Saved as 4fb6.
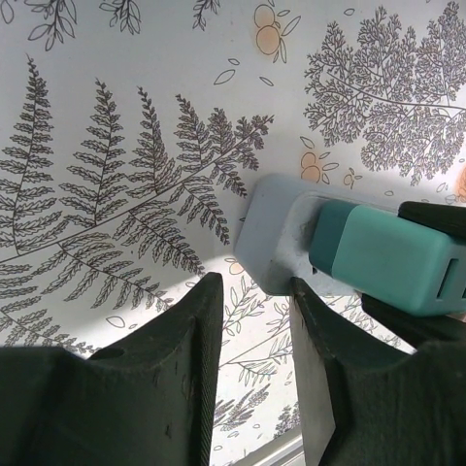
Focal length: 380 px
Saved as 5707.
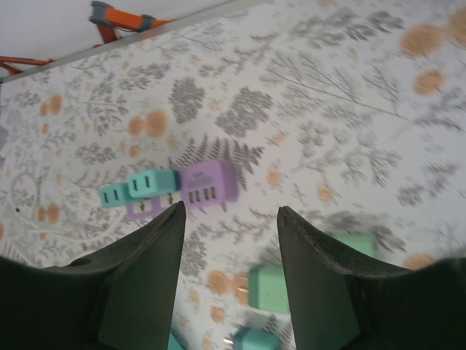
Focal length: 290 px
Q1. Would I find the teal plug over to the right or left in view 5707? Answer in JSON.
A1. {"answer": "left"}

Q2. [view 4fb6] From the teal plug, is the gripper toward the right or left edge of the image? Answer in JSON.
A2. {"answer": "left"}

